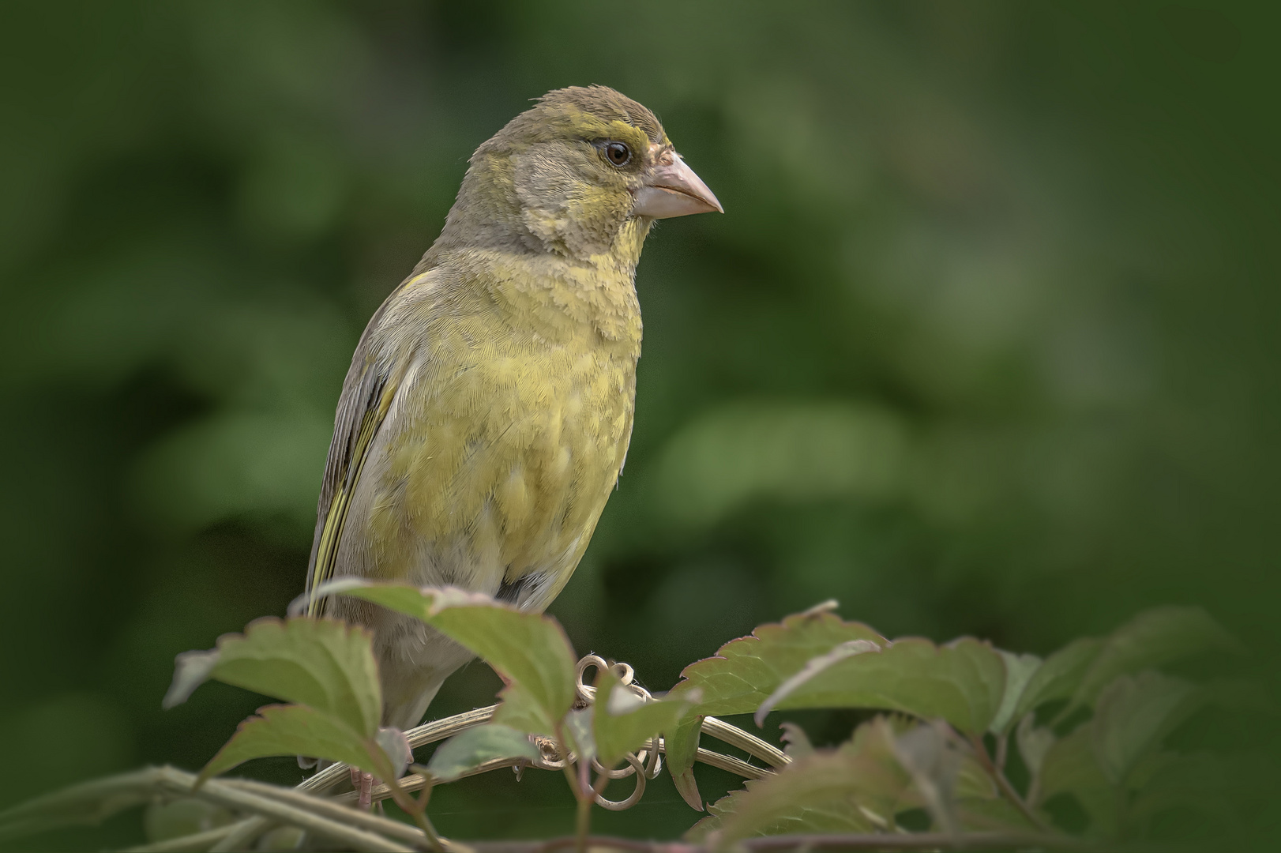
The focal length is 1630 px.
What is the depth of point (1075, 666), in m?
0.230
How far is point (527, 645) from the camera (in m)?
0.221
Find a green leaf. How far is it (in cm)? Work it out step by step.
Location: (487, 636)
Endpoints: (325, 584), (572, 679)
Span in the image = √((572 − 325)² + (679 − 584)²) = 265 px
Real span ≈ 3.6 cm
Distance = focal length × real span / span in the image = 1630 × 3.6 / 265 = 22.1 cm
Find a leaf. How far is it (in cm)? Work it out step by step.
Location: (914, 682)
Endpoints: (778, 704), (1003, 679)
Span in the image = √((1003 − 778)² + (704 − 679)²) = 226 px
Real span ≈ 3.1 cm
Distance = focal length × real span / span in the image = 1630 × 3.1 / 226 = 22.4 cm
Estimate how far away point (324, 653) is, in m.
0.222
